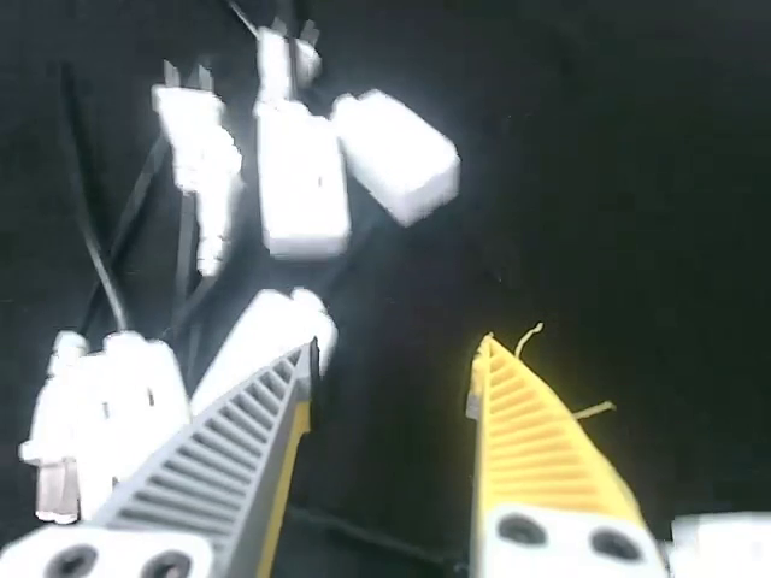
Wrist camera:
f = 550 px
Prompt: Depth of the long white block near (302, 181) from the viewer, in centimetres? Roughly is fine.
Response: about 21 cm

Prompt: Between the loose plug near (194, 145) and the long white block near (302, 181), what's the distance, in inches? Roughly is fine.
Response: about 2 in

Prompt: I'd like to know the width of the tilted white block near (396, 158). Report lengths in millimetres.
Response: about 37 mm

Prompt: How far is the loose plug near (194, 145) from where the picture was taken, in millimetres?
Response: about 213 mm

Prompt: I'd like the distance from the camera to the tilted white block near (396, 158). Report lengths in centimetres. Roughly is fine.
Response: about 21 cm

